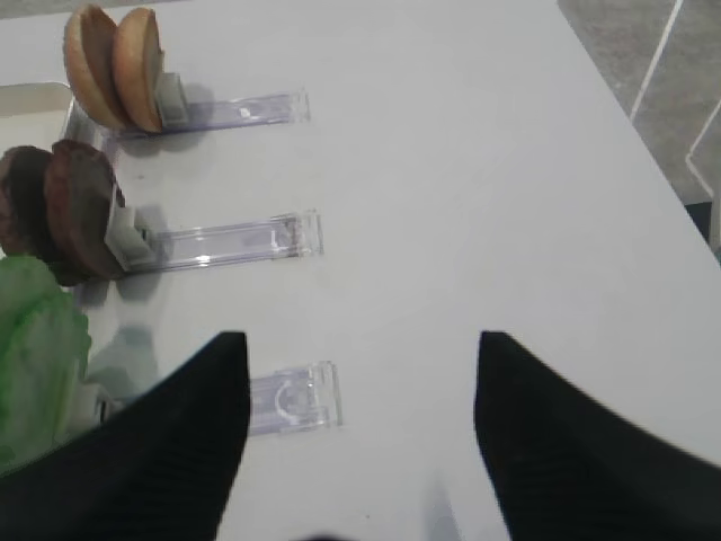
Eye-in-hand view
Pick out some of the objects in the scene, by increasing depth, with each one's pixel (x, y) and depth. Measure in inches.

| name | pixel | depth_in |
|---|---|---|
| clear plastic rail | [304, 398] | 13.3 |
| brown toy meat patty | [80, 182] | 13.4 |
| toy burger bun | [89, 35] | 16.1 |
| clear plastic rail | [296, 234] | 16.3 |
| toy burger bun | [138, 55] | 16.4 |
| clear plastic rail | [179, 115] | 18.7 |
| white tray | [38, 115] | 19.9 |

